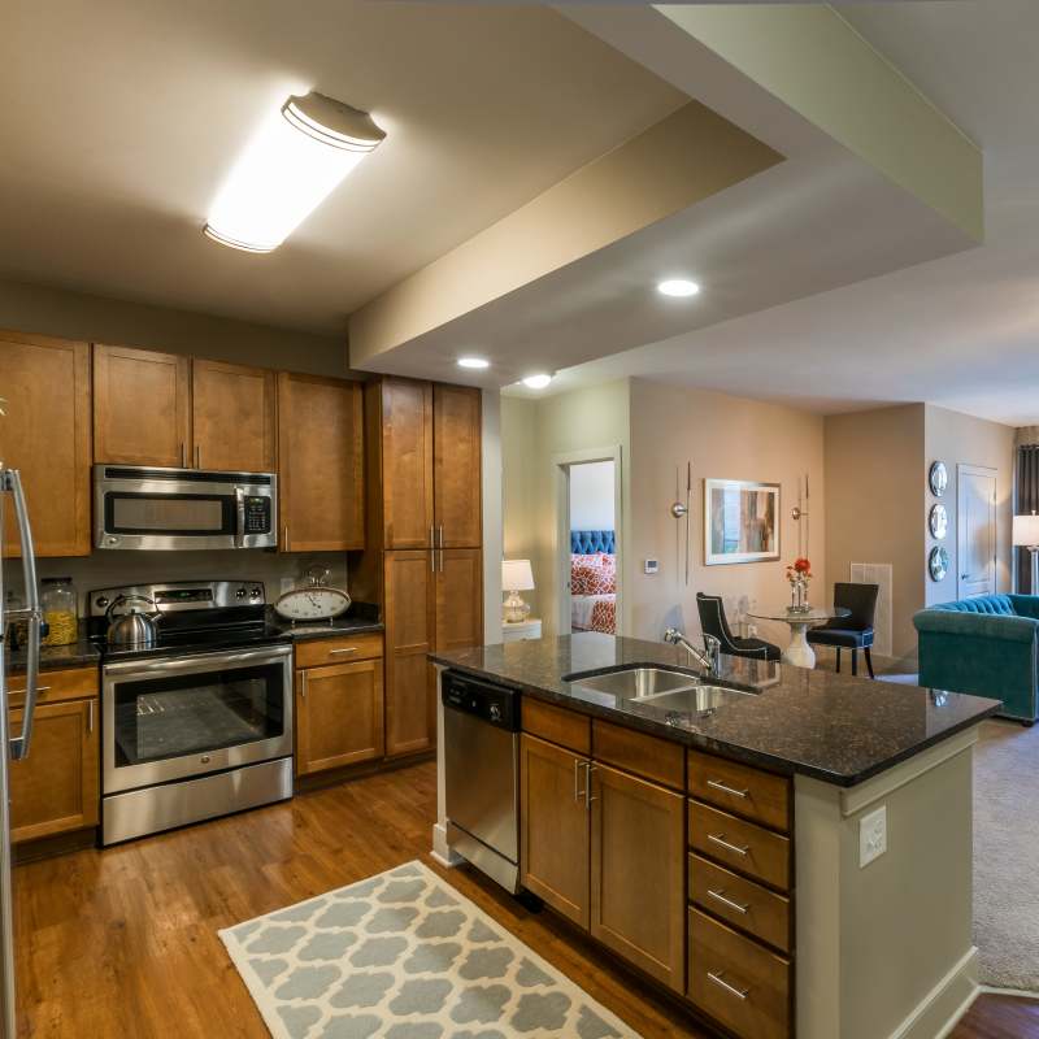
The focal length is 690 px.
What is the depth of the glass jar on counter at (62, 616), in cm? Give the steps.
Opposite edges: (57, 577), (62, 646)
True size ≈ 32.6 cm
Size in the image = sqrt((62 - 57)^2 + (646 - 577)^2) = 69 px
Depth = focal length * true size / size in the image = 690 * 32.6 / 69 = 326.0 cm
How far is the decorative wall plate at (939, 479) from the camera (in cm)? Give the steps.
Opposite edges: (939, 460), (937, 498)
True size ≈ 36.8 cm
Size in the image = sqrt((939 - 937)^2 + (498 - 460)^2) = 38 px
Depth = focal length * true size / size in the image = 690 * 36.8 / 38 = 668.2 cm
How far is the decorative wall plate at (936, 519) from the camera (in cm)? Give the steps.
Opposite edges: (937, 503), (938, 541)
True size ≈ 37.3 cm
Size in the image = sqrt((938 - 937)^2 + (541 - 503)^2) = 38 px
Depth = focal length * true size / size in the image = 690 * 37.3 / 38 = 677.3 cm
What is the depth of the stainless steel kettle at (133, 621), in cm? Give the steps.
Opposite edges: (133, 592), (133, 650)
True size ≈ 27.7 cm
Size in the image = 650 - 592 = 58 px
Depth = focal length * true size / size in the image = 690 * 27.7 / 58 = 329.5 cm
